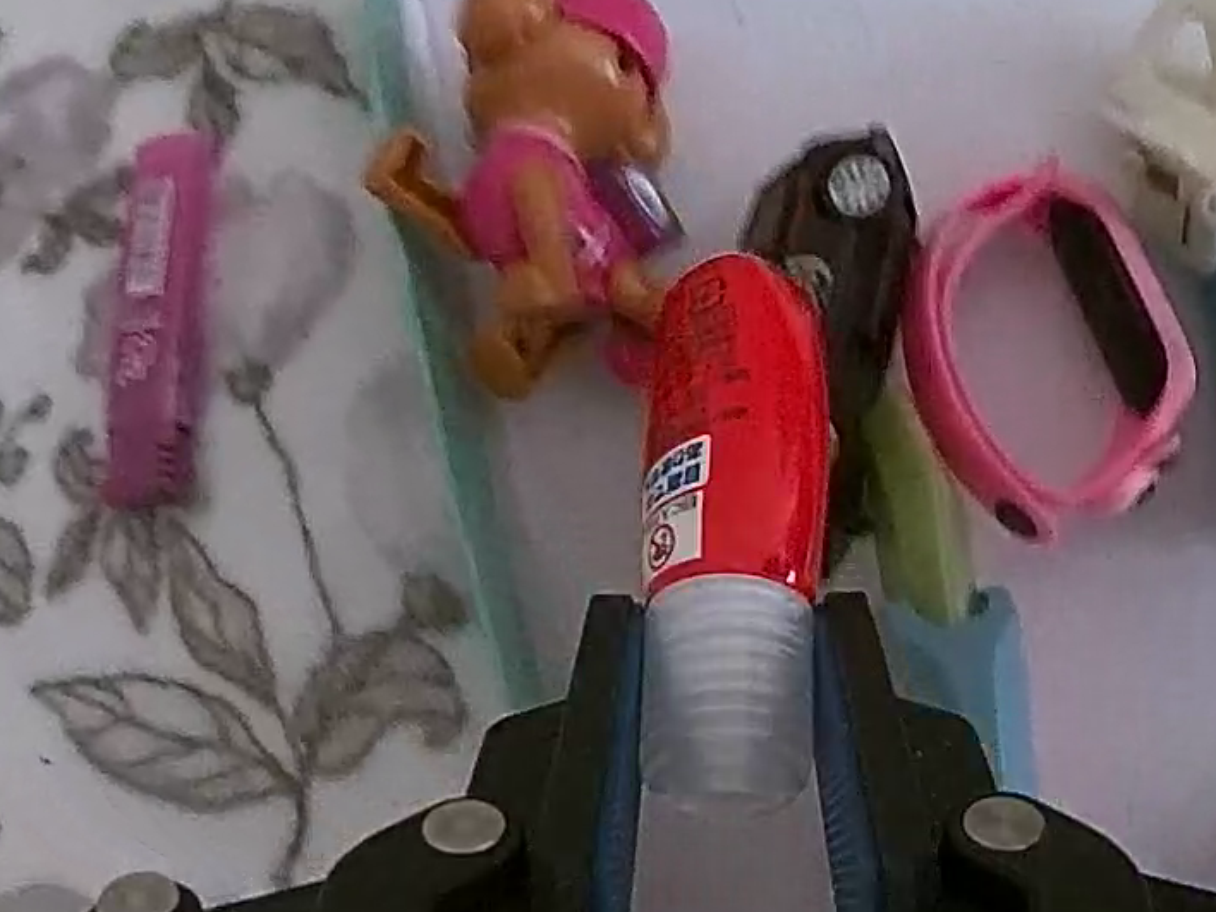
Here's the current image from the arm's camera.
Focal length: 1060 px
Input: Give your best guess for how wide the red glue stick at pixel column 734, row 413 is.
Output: 2.2 centimetres.
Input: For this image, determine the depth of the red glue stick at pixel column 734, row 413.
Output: 13.0 centimetres.
